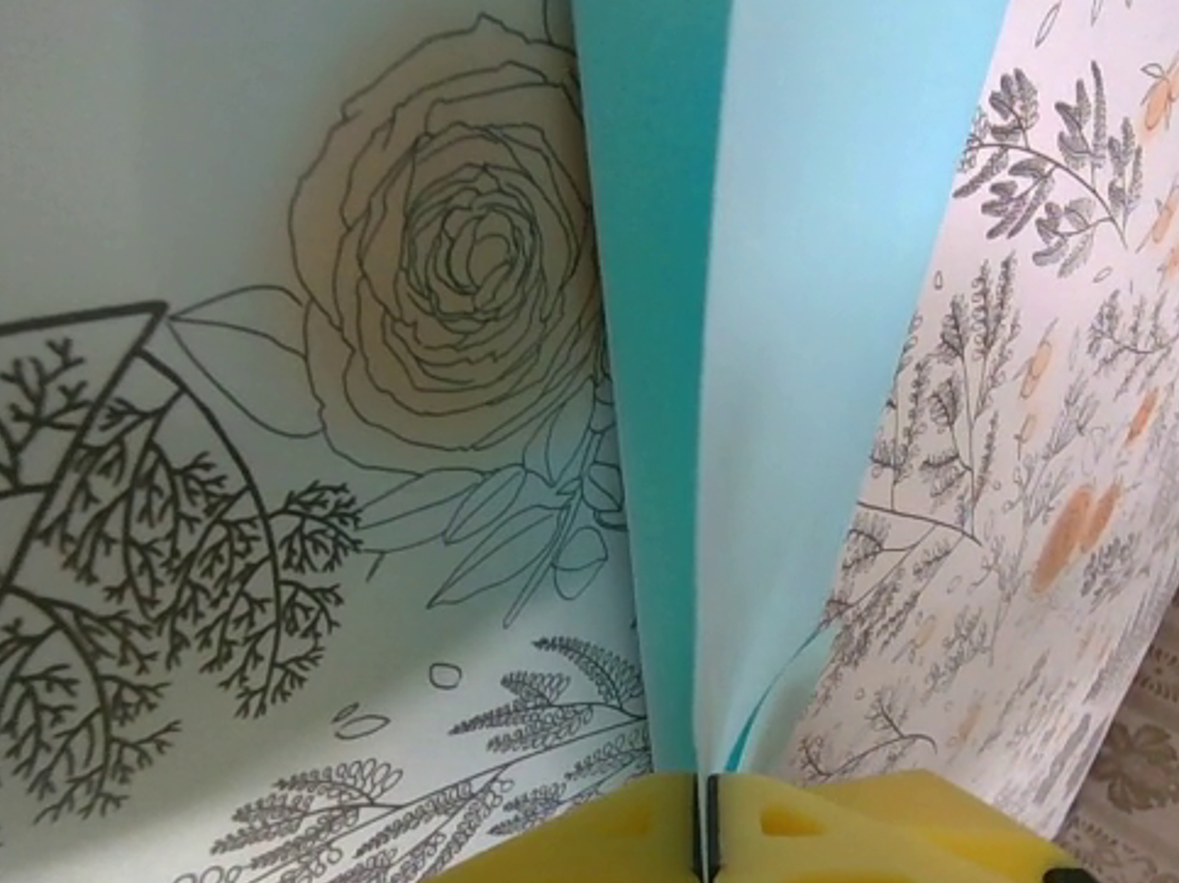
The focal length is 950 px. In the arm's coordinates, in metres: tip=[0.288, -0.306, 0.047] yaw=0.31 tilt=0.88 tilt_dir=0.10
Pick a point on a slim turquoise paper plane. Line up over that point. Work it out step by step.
Slim turquoise paper plane: pixel (784, 42)
Spot straight below the gripper: (495, 669)
Gap right in the picture ≈ 0.043 m
Gap up in the picture ≈ 0.062 m
Picture right, in the arm's axes = (cos(yaw), sin(yaw)) = (cos(0.31), sin(0.31)) = (0.952, 0.305)
Picture up, in the arm's axes = (-sin(yaw), cos(yaw)) = (-0.305, 0.952)
Move = gap right * picture right + gap up * picture up = 0.043 * (0.952, 0.305) + 0.062 * (-0.305, 0.952) = (0.022, 0.072) m
Target = tip + move = (0.288, -0.306) + (0.022, 0.072) = (0.310, -0.234) m
Length of the move = sqrt(0.022^2 + 0.072^2) = 0.075 m
Already lined up (within 0.02 m)? 0.075 >= 0.02, so no
